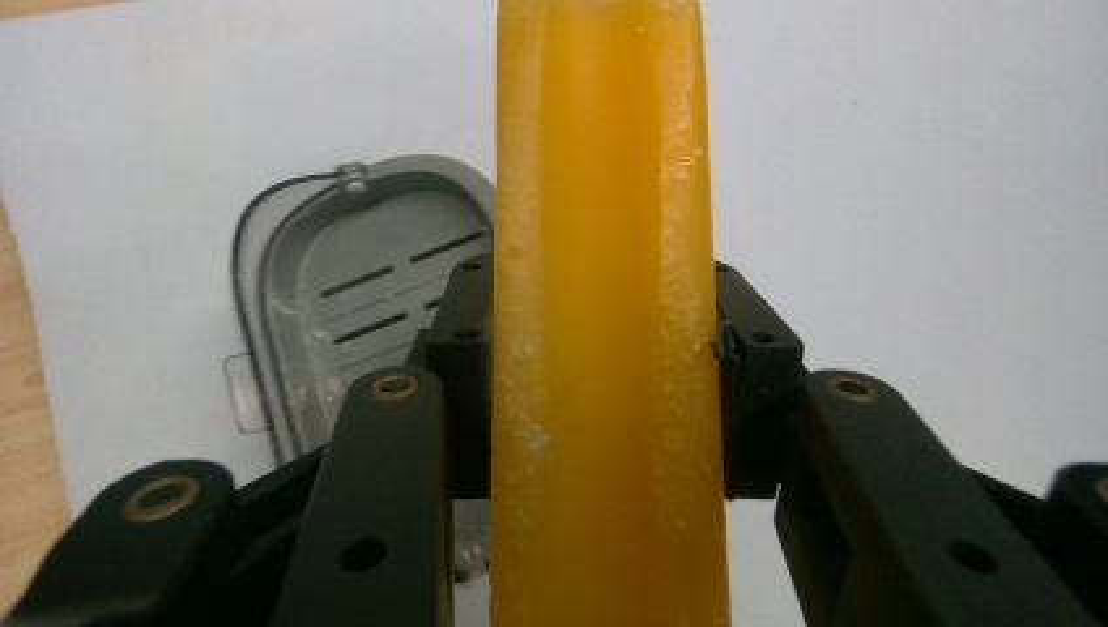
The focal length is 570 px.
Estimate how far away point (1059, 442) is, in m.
0.252
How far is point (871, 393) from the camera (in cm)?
7.5
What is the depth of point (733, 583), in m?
0.211
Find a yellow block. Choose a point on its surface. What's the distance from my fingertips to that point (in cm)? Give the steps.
Where the fingertips would meet: pixel (579, 289), depth ~ 10.8 cm
Yellow block: pixel (610, 544), depth ~ 7.7 cm
Ahead = object depth - fingertip depth = 7.7 - 10.8 = -3.1 cm
Right of the fingertips ~ 0.3 cm
Down from the fingertips ~ 3.6 cm
Distance = sqrt(ahead**2 + right**2 + down**2) = sqrt((-3.1)**2 + 0.3**2 + 3.6**2) = 4.8 cm
